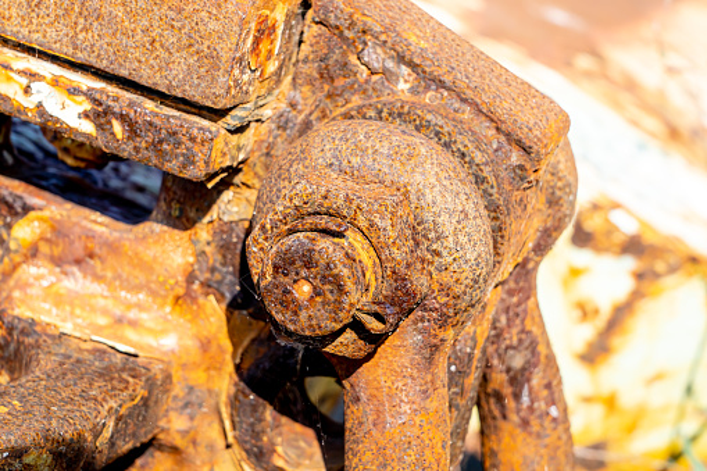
- width across the rusted bolt: 0.05 m.
